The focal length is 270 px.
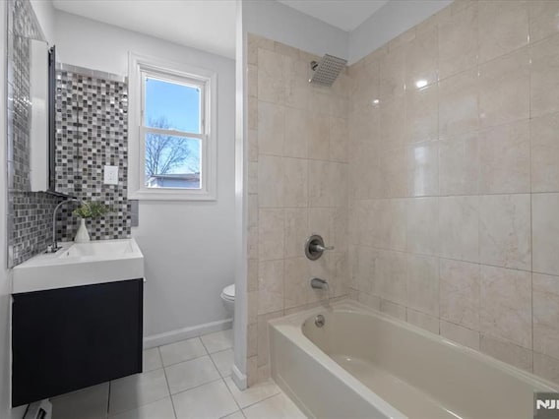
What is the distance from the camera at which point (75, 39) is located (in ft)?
6.86

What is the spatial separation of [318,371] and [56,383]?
120 centimetres

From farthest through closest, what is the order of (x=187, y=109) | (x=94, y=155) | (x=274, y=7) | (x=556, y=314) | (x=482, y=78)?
(x=187, y=109)
(x=94, y=155)
(x=274, y=7)
(x=482, y=78)
(x=556, y=314)

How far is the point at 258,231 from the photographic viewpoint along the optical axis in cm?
176

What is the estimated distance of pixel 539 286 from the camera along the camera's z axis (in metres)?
1.17

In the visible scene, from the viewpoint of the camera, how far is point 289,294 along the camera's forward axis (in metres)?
1.88

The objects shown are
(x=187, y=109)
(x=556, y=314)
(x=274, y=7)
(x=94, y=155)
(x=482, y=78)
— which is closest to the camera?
(x=556, y=314)

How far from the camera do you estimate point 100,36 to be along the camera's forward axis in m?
2.18

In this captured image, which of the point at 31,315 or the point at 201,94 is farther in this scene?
the point at 201,94

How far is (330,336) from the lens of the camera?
1911 millimetres

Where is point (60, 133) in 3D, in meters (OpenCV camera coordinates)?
(-1.62, -0.56, 2.03)

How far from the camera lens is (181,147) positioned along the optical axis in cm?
255

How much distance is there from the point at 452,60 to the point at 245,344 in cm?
204

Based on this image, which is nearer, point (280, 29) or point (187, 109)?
point (280, 29)

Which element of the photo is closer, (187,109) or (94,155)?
(94,155)

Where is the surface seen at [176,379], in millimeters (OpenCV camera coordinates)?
(-693, 1146, 1844)

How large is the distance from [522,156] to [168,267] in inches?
97.2

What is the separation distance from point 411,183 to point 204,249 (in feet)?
6.00

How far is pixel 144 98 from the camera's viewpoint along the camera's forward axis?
2374mm

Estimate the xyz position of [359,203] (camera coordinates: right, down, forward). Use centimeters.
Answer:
(61, -5, 206)

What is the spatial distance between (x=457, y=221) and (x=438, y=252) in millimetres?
205

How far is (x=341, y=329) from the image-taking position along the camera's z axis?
1948 mm

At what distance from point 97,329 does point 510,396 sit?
1.92 meters
